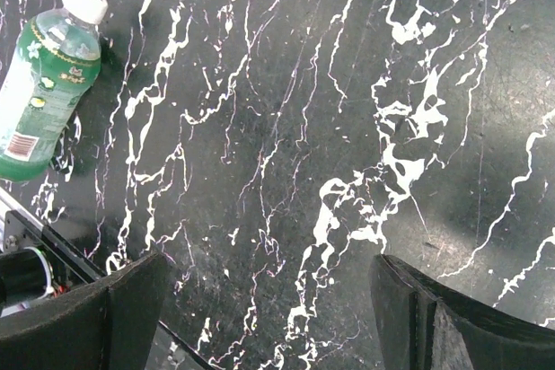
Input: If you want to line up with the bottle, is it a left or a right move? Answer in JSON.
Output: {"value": "left"}
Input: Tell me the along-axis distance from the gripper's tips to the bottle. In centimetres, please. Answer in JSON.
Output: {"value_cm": 22.6}
